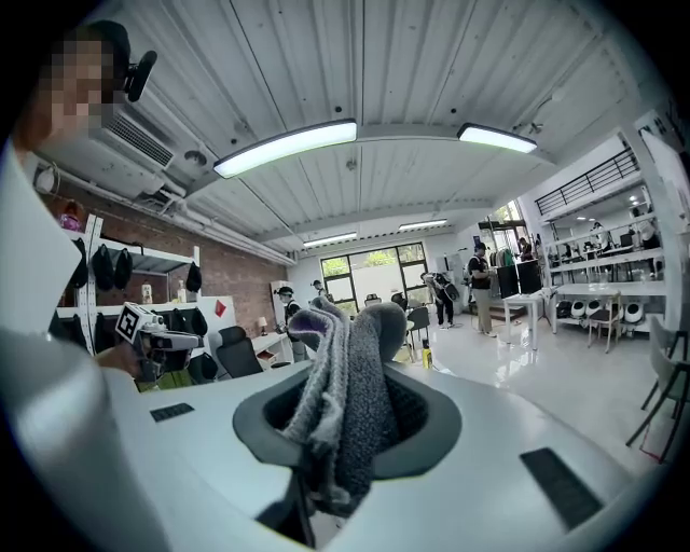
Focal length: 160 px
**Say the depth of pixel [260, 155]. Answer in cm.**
110.0 cm.

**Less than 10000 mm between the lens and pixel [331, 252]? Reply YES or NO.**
YES.

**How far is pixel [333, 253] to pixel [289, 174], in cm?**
293.8 cm.

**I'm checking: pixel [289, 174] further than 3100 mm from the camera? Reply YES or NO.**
NO.

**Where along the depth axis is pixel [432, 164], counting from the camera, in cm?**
207.7 cm.

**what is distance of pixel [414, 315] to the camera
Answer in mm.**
2894 mm.

